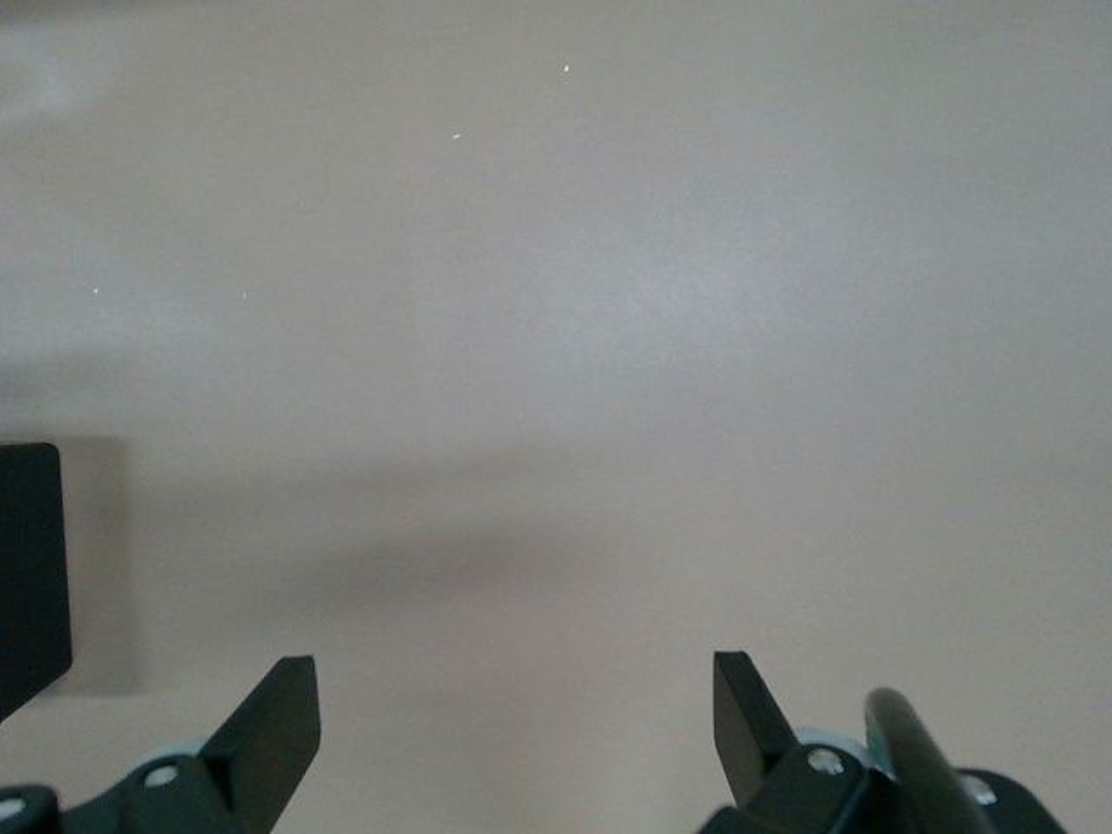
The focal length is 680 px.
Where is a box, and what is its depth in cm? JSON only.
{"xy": [28, 558], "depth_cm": 57.6}
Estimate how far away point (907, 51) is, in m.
0.582
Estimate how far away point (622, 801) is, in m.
0.648
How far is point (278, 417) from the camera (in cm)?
62.3
